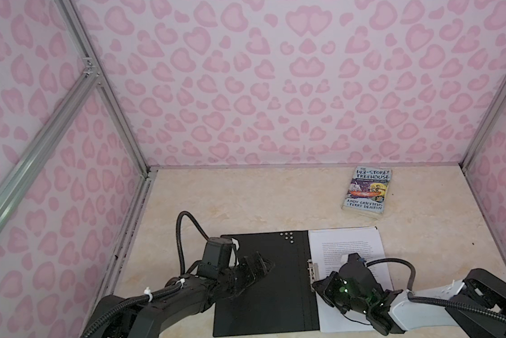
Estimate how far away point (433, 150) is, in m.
1.227
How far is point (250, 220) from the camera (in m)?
1.092
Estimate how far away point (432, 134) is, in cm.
116.6
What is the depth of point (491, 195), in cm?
114.3
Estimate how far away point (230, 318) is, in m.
0.888
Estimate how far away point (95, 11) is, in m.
0.860
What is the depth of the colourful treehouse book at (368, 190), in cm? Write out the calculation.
Edge pixels: (347, 185), (389, 195)
True size ~ 13.9 cm
Size in pixels = sqrt((389 - 347)**2 + (195 - 185)**2) = 43 px
Focal length ~ 340 px
Depth = focal length * true size / size in pixels = 340 * 13.9 / 43 = 109.9 cm
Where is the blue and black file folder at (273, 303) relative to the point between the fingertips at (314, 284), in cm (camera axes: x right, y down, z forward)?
-11.1, 4.7, -1.1
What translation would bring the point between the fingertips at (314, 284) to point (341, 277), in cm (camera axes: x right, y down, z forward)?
4.4, -6.7, -19.0
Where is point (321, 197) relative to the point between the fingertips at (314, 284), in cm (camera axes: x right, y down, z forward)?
4.2, -23.6, 23.5
